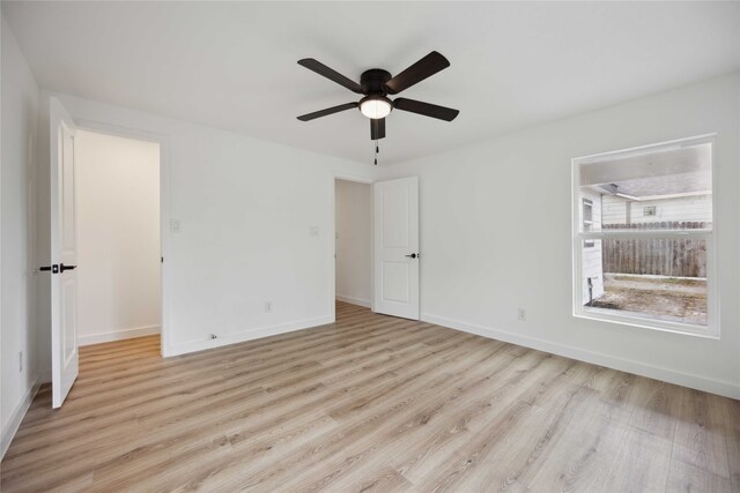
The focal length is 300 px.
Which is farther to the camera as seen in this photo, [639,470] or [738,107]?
[738,107]

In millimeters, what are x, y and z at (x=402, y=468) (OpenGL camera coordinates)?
(168, -1131, -1541)

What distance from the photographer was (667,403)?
7.02ft

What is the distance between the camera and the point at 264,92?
8.00 ft

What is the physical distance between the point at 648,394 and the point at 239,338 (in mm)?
3734

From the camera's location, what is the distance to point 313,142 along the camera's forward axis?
3.65 metres

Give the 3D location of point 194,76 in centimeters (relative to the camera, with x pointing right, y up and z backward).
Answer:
(-128, 125, -222)

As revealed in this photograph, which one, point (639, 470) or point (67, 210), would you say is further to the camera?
point (67, 210)

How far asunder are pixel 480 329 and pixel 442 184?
1.93 meters

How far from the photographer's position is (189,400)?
219cm

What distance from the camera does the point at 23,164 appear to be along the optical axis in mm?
2062

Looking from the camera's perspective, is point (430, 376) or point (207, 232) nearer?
point (430, 376)

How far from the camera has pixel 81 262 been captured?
3.41 meters

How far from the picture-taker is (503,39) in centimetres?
181

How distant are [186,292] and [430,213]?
3.09m

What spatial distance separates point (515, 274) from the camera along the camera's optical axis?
3383 mm

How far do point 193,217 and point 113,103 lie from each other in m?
1.15

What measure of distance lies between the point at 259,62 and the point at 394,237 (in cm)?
295

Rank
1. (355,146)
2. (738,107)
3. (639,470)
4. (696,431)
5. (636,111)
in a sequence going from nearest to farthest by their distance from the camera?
1. (639,470)
2. (696,431)
3. (738,107)
4. (636,111)
5. (355,146)

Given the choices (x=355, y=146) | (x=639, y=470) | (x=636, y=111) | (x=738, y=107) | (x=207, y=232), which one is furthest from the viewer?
(x=355, y=146)

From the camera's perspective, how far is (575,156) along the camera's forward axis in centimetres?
293

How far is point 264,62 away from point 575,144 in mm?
2855

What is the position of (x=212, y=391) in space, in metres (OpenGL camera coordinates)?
(-1.20, -1.11, -2.31)
